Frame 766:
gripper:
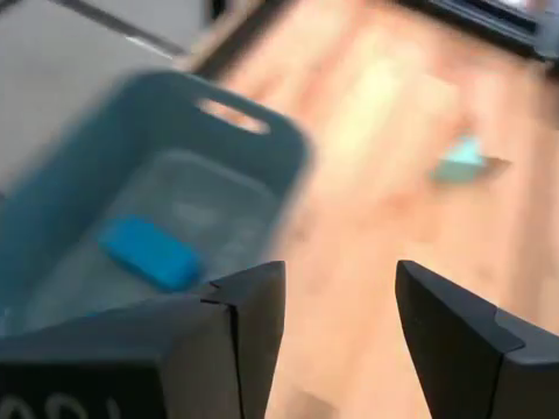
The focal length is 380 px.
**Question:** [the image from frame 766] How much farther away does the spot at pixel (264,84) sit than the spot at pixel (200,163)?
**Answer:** 0.061 m

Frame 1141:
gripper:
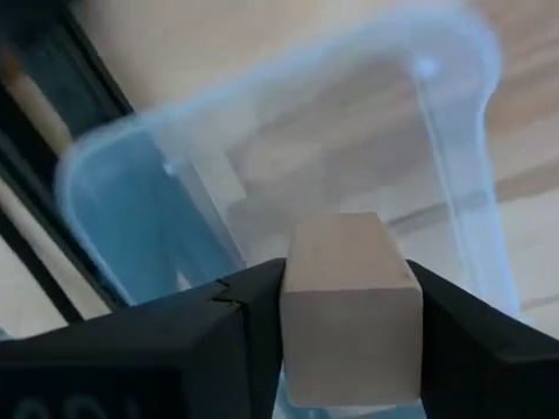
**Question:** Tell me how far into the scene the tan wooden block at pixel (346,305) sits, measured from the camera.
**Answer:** 0.077 m

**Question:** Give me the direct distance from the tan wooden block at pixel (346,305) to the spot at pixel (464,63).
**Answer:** 0.145 m

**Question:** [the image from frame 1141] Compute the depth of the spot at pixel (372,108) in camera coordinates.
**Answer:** 0.182 m

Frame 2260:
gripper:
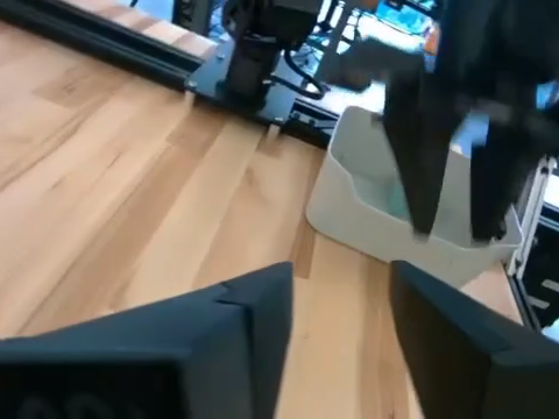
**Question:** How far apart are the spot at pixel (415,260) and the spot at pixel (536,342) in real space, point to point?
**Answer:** 0.294 m

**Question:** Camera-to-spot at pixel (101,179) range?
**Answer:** 0.333 m

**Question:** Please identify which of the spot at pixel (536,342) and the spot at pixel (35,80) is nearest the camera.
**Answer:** the spot at pixel (536,342)

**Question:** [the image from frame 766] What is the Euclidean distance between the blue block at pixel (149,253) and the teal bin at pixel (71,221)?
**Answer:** 0.063 m

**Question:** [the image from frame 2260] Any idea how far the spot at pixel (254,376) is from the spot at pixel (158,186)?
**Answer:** 0.305 m

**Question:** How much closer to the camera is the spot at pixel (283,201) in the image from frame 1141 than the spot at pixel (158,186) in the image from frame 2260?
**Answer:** 0.136 m

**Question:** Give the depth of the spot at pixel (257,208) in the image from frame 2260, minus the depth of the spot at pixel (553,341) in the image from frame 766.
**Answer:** 0.309 m

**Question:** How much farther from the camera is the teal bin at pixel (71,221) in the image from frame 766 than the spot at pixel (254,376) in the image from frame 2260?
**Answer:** 0.206 m

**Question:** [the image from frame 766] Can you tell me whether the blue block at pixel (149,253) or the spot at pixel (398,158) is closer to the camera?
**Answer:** the blue block at pixel (149,253)

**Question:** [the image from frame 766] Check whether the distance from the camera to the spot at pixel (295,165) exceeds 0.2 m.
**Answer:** yes

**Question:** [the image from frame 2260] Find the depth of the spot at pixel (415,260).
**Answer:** 0.338 m

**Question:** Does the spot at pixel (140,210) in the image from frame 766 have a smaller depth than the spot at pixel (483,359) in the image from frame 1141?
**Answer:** no

